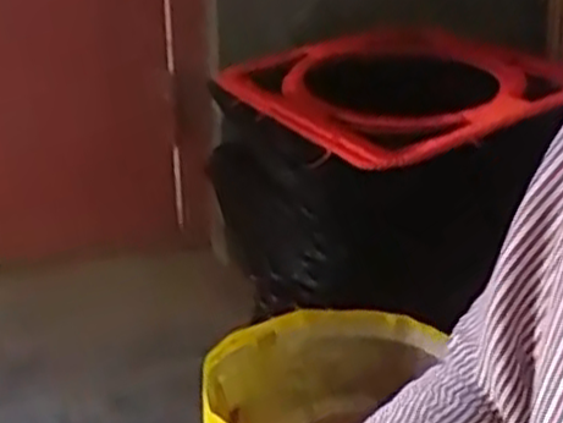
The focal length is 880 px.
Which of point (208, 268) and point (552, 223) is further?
point (208, 268)

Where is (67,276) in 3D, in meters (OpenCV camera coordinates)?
(-0.291, 0.089, 1.188)

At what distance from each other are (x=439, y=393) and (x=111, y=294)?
35.23 inches

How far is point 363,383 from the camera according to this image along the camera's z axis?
2.881 feet

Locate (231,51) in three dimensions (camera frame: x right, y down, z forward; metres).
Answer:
(-0.066, -0.209, 1.158)

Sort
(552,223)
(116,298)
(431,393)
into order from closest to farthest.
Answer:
(552,223) → (431,393) → (116,298)

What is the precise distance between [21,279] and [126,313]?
17.4cm

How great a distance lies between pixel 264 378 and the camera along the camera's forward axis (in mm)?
834

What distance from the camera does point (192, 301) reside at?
1362 millimetres

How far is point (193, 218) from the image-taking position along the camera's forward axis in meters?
1.335

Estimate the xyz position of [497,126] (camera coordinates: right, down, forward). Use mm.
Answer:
(218, -86, 899)

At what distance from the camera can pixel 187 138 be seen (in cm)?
126.5

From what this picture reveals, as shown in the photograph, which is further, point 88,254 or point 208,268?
point 208,268

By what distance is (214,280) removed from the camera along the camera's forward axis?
1.394 meters

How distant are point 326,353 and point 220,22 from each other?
19.42 inches

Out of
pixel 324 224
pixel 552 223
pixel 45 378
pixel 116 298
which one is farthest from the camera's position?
pixel 116 298

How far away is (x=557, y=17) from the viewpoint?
1142 mm

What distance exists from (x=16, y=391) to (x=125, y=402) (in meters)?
0.150

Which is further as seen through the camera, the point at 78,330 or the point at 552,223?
the point at 78,330

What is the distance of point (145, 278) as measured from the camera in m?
1.296

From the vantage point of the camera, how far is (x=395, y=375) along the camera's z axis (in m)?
0.891

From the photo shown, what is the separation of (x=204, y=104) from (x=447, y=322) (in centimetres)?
52.1

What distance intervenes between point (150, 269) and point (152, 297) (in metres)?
0.047
